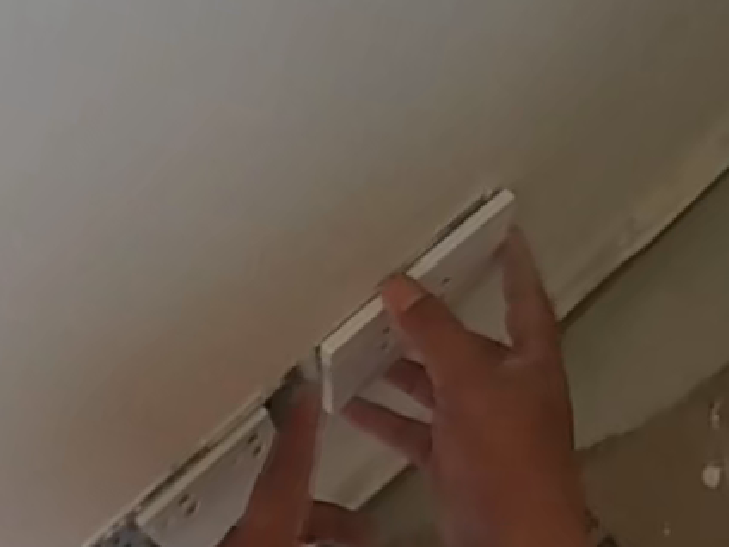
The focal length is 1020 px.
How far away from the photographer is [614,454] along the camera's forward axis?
741 mm

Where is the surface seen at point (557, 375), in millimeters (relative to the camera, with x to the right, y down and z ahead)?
(87, 46, 457)

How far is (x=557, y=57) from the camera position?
828 millimetres

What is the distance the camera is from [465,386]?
16.40 inches

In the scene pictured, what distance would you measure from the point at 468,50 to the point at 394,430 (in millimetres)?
435

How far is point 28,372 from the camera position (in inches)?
24.71

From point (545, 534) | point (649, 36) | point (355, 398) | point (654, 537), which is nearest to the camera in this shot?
point (545, 534)

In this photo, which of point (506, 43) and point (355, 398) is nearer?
point (355, 398)

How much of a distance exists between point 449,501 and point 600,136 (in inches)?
16.95

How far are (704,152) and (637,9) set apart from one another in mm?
153

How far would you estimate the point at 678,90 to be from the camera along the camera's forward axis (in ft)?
2.556

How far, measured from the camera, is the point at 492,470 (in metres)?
0.405

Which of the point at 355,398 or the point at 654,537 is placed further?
the point at 654,537

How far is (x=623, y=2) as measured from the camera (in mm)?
834

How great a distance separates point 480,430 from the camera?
1.343ft

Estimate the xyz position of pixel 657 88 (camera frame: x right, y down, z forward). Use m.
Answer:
(0.227, -0.143, 0.785)

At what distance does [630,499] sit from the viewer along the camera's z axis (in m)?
0.729

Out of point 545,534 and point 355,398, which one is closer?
point 545,534

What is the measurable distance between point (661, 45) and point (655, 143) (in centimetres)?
9.4

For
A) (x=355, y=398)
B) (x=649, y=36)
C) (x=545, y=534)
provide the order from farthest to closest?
1. (x=649, y=36)
2. (x=355, y=398)
3. (x=545, y=534)

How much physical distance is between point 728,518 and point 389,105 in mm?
404

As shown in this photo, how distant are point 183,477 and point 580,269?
0.384m

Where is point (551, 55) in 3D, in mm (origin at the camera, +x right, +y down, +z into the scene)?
(152, -176, 830)
